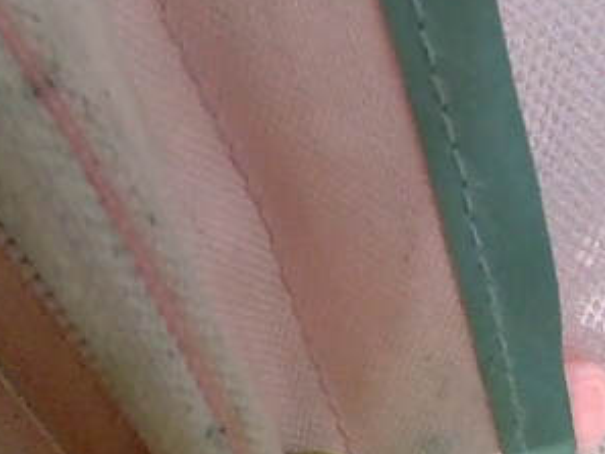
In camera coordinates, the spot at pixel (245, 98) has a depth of 8.0 centimetres.
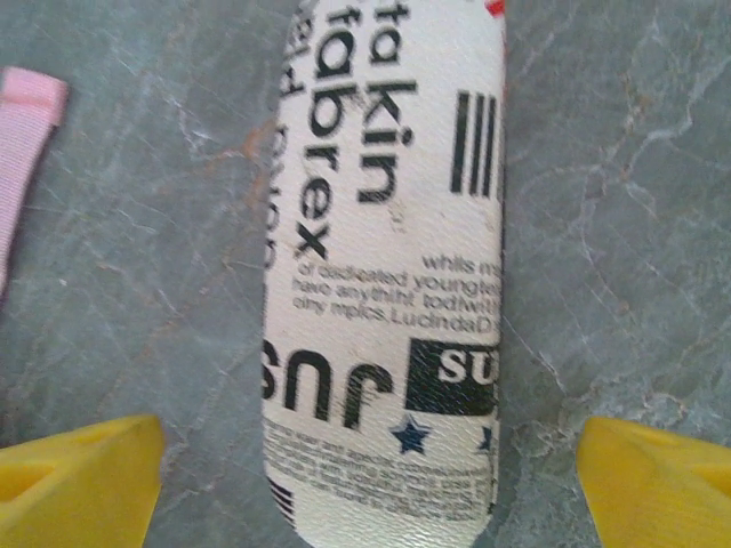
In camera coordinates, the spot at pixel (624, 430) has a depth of 8.1 centimetres.
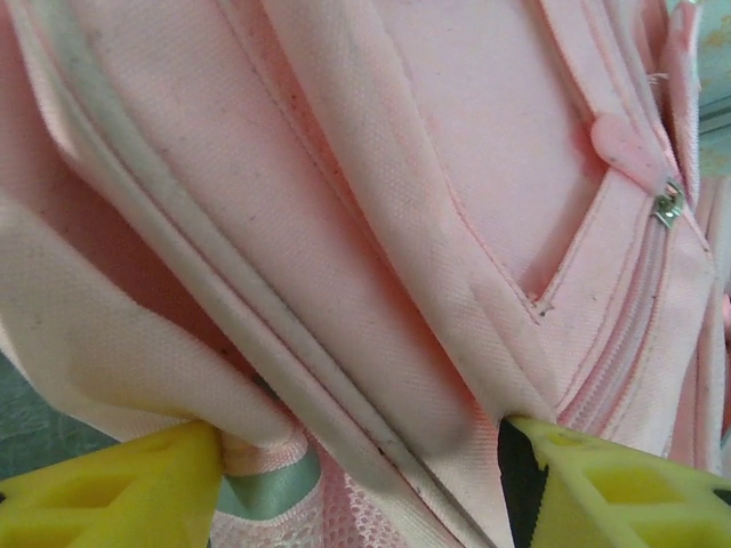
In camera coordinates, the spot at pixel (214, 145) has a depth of 7.3 centimetres.
